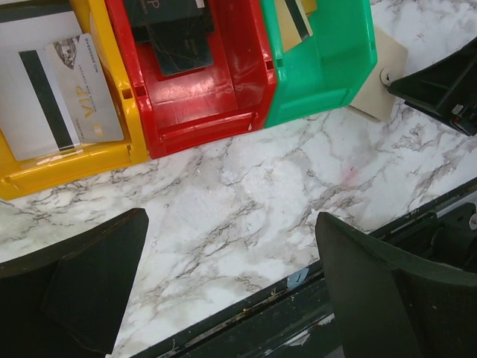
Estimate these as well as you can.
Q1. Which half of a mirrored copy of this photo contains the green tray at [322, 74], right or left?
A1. left

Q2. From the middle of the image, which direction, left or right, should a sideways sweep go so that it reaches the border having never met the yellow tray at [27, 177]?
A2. right

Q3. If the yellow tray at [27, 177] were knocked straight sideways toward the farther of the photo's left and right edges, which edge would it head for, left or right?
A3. right

